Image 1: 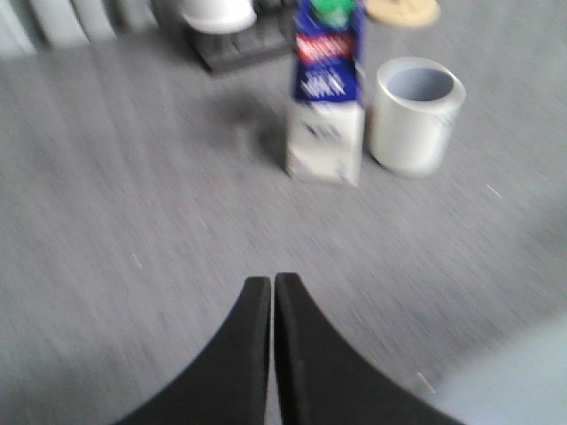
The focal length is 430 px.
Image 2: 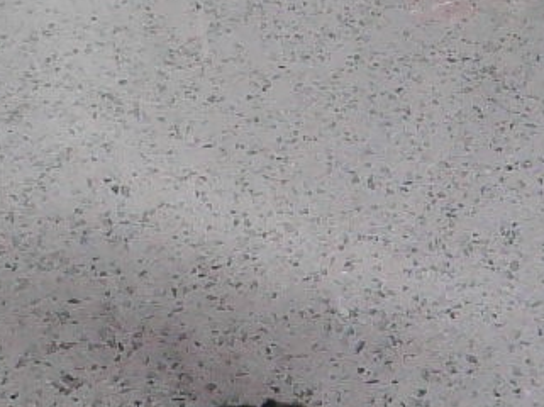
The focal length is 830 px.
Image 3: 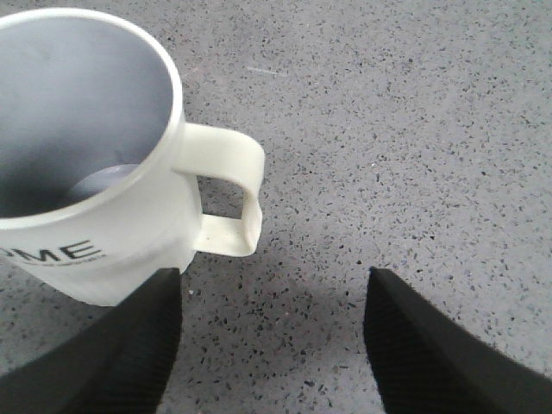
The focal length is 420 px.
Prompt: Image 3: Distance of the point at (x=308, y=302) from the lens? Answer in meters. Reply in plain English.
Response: The depth is 0.199 meters.

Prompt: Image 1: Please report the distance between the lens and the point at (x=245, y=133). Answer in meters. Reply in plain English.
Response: It's 0.559 meters away.

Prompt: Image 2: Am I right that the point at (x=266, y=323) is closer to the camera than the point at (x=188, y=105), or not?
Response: yes

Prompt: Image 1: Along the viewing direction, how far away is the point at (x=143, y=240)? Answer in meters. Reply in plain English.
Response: 0.445 meters or so.

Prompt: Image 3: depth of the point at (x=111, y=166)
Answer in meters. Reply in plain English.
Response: Somewhere near 0.233 meters.

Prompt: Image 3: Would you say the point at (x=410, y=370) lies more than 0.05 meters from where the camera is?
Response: yes

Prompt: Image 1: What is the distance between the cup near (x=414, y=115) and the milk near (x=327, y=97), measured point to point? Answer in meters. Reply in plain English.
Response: It comes to 0.095 meters.

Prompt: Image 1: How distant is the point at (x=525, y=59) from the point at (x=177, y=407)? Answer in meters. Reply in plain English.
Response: I get 0.700 meters.

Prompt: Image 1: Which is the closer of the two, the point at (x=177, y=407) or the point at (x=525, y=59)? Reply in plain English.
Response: The point at (x=177, y=407) is nearer.

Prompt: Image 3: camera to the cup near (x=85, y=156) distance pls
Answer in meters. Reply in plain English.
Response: About 0.216 meters from the camera.

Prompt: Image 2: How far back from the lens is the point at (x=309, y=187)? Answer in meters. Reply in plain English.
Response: Maybe 0.281 meters.

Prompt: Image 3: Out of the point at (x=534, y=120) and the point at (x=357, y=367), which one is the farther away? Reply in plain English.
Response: The more distant is the point at (x=534, y=120).

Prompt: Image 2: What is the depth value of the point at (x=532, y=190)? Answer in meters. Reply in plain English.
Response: Depth: 0.285 meters.

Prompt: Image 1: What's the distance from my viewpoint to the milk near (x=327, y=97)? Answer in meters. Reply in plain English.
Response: That's 0.412 meters.

